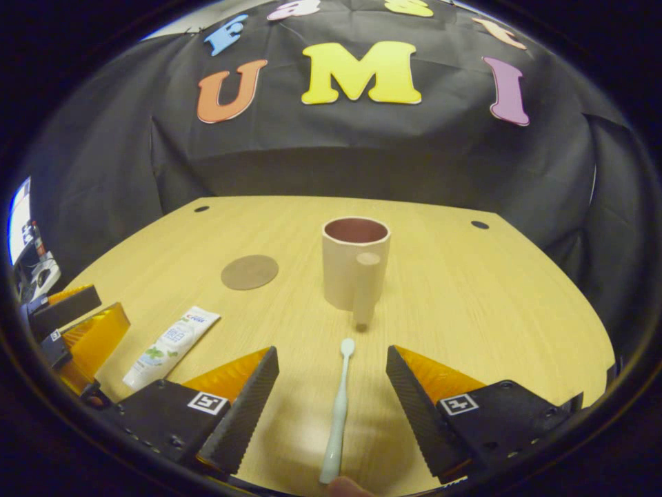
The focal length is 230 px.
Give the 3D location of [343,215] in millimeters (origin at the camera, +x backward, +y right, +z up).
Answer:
(-536, 29, 91)

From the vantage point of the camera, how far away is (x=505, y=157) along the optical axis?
44.5 centimetres

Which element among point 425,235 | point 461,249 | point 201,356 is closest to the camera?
point 201,356

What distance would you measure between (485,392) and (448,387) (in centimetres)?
2.3

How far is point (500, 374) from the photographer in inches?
5.50

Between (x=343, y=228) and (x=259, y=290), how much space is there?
0.488ft

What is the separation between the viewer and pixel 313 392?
0.16 m

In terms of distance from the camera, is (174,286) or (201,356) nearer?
(201,356)

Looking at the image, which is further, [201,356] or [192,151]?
[192,151]

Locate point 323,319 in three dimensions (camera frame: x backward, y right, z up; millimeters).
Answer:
(-244, -9, -93)

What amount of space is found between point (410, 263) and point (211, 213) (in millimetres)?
572

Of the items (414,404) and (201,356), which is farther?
(201,356)

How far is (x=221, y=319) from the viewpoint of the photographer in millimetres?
238

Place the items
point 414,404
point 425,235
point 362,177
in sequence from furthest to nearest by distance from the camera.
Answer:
point 362,177
point 425,235
point 414,404

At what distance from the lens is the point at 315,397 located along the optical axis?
0.15 meters

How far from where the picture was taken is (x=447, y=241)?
0.40 metres

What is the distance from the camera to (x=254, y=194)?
73.4 centimetres

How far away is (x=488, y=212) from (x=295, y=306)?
649 mm

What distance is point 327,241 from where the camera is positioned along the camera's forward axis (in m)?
0.23

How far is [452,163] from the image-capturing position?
0.53 m

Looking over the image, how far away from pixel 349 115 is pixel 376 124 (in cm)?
8.8

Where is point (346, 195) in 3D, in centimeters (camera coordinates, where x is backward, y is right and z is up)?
(-66.9, 4.7, 18.8)

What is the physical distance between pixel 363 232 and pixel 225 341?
0.22 metres
